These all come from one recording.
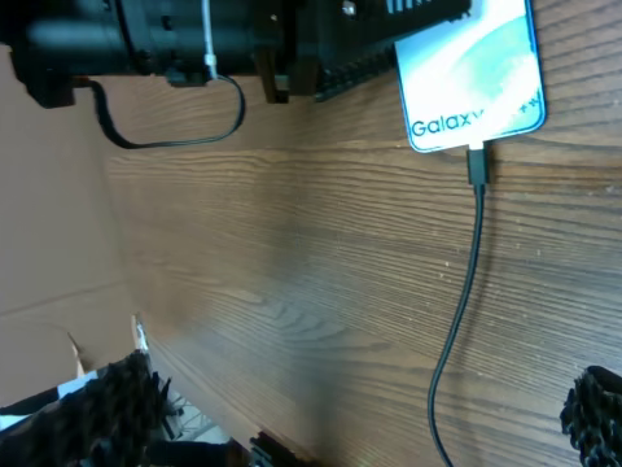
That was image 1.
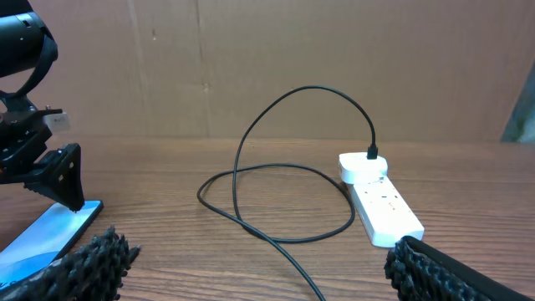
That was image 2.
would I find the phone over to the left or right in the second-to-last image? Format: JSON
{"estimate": "right"}
